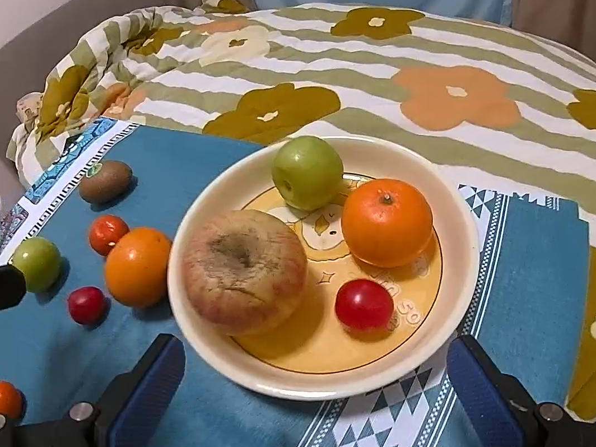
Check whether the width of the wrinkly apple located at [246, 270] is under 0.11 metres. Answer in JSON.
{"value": true}
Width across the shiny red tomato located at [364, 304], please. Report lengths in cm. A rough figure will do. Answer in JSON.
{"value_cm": 3}
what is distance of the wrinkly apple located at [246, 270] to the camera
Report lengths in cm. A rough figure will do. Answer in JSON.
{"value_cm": 17}
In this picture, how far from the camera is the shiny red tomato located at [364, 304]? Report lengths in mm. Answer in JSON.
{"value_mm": 185}
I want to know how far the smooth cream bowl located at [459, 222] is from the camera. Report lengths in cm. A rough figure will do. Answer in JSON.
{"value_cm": 21}
